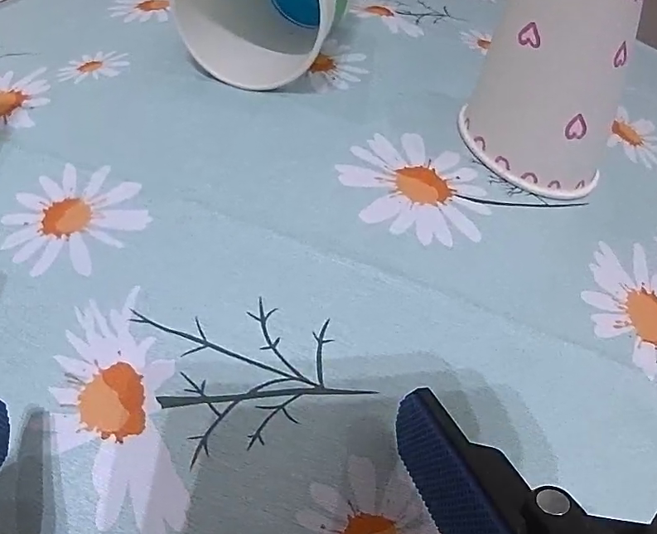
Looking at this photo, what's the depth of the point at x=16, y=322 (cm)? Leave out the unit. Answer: 13.1
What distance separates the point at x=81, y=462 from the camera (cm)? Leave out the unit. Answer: 10.9
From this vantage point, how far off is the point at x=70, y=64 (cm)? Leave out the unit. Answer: 23.1
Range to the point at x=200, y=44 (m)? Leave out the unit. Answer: 0.223
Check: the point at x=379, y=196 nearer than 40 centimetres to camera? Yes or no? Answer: yes
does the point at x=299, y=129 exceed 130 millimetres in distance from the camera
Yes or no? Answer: yes
